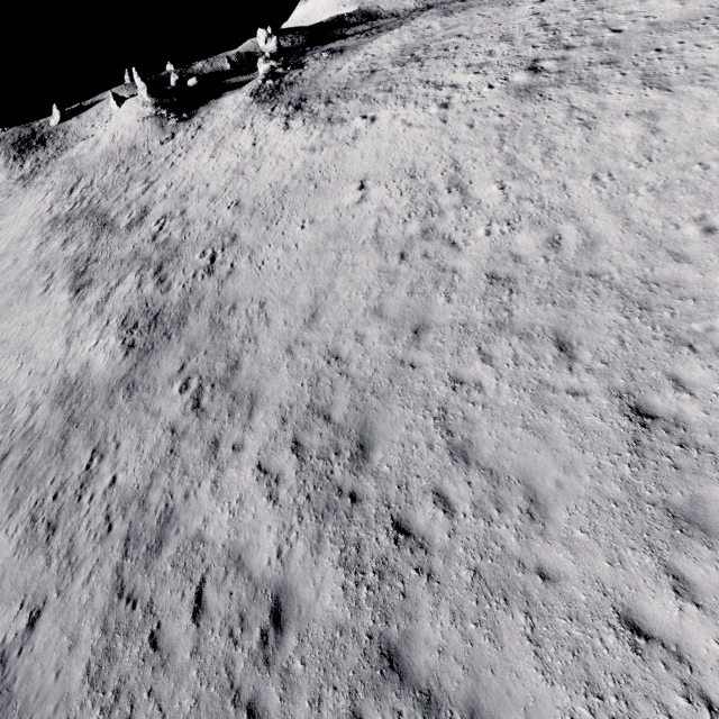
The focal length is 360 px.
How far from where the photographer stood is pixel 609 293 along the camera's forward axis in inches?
392

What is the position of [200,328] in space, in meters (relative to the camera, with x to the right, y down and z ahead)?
(-6.62, -1.29, 14.96)

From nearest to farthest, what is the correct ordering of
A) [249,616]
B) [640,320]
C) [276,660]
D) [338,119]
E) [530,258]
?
[276,660] < [249,616] < [640,320] < [530,258] < [338,119]

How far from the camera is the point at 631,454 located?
7.39 meters

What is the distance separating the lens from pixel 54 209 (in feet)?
112

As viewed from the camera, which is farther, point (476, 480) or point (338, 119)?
point (338, 119)

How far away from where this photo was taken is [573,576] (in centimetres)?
639

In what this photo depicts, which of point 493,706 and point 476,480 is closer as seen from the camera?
point 493,706

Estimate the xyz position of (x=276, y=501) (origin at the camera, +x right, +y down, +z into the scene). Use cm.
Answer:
(-209, 359, 909)

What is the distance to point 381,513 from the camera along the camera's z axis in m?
8.16

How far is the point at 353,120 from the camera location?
23547mm

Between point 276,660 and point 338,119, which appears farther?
point 338,119

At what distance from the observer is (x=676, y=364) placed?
26.8 ft

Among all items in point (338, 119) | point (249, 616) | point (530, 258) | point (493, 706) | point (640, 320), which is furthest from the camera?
point (338, 119)

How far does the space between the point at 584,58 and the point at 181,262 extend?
22423 millimetres

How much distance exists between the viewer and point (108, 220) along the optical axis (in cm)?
2686

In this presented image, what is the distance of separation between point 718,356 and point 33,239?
4283 centimetres

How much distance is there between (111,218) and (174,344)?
19.1m

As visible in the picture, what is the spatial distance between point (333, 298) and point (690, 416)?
1061cm

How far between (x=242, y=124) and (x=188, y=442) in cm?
3177

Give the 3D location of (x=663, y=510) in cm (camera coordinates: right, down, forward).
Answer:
(559, 278, 661)

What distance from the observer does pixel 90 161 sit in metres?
39.2

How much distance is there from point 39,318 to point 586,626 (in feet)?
88.1
